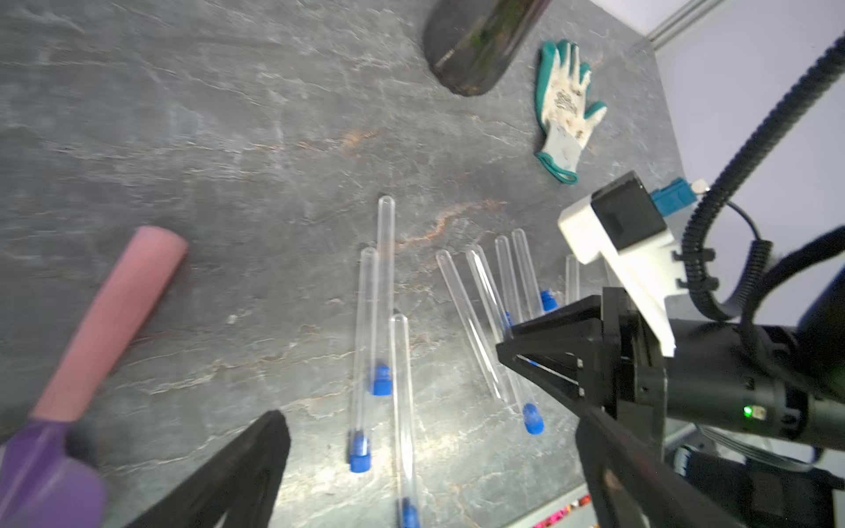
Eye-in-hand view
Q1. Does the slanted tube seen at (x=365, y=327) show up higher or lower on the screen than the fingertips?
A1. Higher.

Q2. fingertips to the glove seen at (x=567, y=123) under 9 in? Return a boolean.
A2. False

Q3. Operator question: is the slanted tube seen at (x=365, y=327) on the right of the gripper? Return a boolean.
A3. False

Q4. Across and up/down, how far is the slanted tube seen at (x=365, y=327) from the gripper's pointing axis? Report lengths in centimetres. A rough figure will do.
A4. Left by 5 cm and down by 7 cm.

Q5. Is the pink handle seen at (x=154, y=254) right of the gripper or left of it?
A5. Left.

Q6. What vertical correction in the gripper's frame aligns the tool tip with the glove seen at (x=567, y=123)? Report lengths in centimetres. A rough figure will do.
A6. Up by 6 cm.

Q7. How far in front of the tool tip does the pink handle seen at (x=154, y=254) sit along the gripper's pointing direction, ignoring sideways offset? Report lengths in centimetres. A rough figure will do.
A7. 10 cm.

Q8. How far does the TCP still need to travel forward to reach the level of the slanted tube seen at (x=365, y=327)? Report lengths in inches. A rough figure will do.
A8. 5 in.

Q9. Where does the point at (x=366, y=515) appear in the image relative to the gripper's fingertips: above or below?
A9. Below.

